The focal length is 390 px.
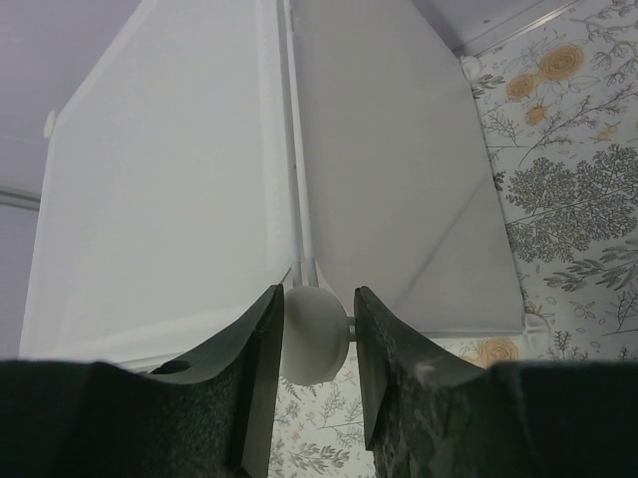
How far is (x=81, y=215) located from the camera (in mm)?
347

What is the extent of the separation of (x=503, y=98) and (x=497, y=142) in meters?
0.052

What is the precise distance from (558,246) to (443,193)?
16.9 cm

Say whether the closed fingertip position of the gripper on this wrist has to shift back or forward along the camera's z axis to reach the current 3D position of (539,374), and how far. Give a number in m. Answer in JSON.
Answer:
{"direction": "back", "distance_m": 0.116}

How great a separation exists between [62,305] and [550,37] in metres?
0.543

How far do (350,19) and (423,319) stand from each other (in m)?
0.182

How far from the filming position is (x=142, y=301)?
0.238 m

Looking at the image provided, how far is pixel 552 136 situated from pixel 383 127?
254mm

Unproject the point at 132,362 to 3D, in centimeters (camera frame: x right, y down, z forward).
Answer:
(-11.2, 7.0, 22.8)

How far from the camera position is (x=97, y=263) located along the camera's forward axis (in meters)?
0.299

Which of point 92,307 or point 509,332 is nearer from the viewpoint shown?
point 92,307

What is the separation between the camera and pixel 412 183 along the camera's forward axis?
0.794 ft

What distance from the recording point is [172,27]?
281 millimetres

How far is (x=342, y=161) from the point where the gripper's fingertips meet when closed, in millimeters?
73

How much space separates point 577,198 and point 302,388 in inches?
16.08

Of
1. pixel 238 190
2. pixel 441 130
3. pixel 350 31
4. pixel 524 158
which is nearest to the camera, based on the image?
pixel 238 190

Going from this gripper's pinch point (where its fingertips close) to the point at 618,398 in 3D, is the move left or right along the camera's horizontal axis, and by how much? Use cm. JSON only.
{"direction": "right", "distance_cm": 2.5}

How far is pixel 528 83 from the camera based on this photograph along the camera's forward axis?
0.412 meters

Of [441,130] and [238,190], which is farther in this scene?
[441,130]

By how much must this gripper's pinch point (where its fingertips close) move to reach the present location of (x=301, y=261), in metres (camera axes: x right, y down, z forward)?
(-0.008, -0.011, 0.007)

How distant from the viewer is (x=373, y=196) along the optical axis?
0.669 feet

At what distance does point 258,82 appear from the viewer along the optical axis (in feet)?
0.642

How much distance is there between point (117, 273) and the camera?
0.270 meters

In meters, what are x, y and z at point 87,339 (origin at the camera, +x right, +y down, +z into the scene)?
(-0.173, 0.070, 0.284)

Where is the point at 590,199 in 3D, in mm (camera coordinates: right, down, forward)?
(248, -41, 357)

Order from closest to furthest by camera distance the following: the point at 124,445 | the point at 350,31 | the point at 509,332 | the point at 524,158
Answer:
the point at 124,445 → the point at 350,31 → the point at 509,332 → the point at 524,158

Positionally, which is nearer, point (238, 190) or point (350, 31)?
point (238, 190)
